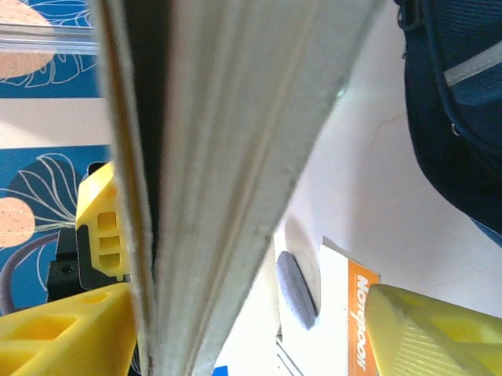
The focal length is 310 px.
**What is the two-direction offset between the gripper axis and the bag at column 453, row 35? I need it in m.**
Right 0.112 metres / up 0.072 metres

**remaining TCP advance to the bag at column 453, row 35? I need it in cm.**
~12.3 centimetres

